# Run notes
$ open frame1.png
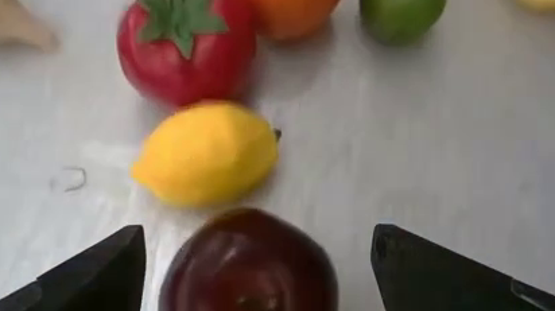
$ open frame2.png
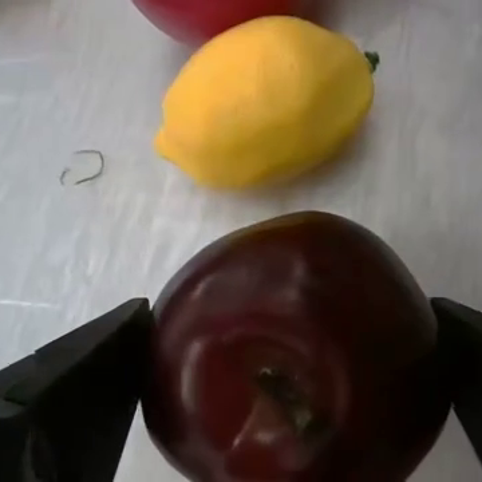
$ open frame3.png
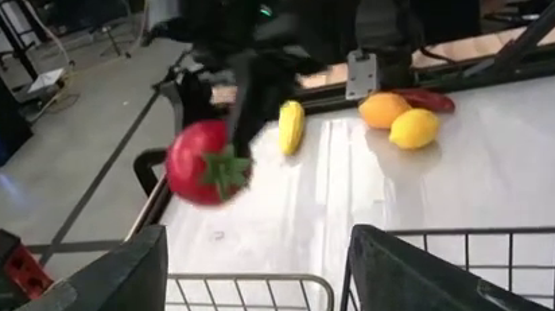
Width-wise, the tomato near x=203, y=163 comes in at 6 centimetres.
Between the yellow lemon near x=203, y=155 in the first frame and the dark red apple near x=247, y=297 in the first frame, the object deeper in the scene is the yellow lemon.
